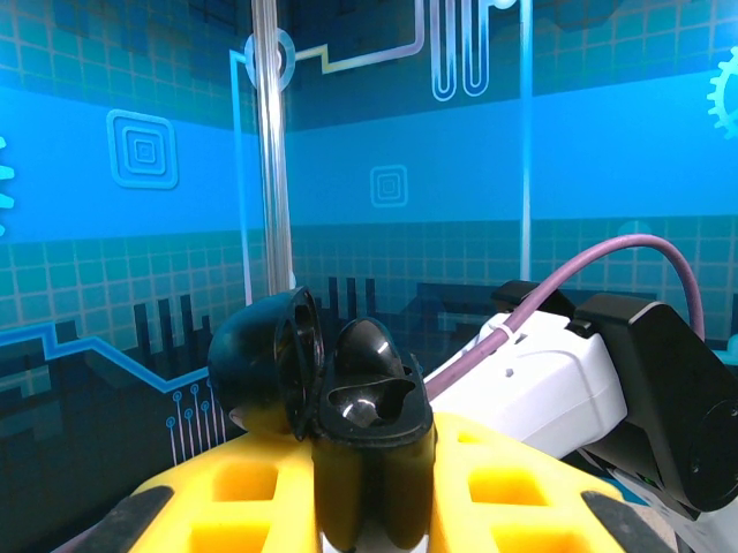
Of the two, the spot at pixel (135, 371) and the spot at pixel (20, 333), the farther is the spot at pixel (135, 371).
